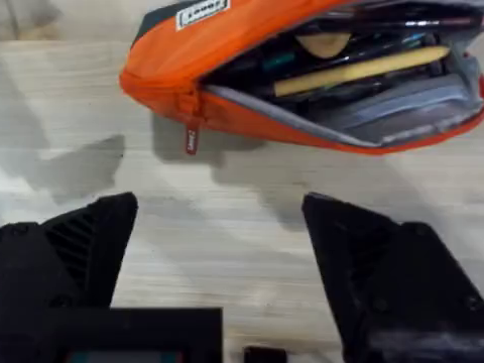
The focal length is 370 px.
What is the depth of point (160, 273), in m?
0.376
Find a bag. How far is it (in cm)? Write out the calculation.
Position in the image: (380, 109)
Edges: (120, 77), (483, 77)
Apparent size = 483 − 120 = 363 px
Real size ≈ 22.4 cm
Depth = focal length × real size / apparent size = 370 × 22.4 / 363 = 22.8 cm
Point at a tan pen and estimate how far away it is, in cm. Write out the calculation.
Position in the image: (411, 58)
Edges: (274, 89), (448, 50)
Apparent size = √((448 − 274)² + (89 − 50)²) = 178 px
Real size ≈ 11.2 cm
Depth = focal length × real size / apparent size = 370 × 11.2 / 178 = 23.3 cm
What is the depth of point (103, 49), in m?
0.290
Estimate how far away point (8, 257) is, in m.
0.152
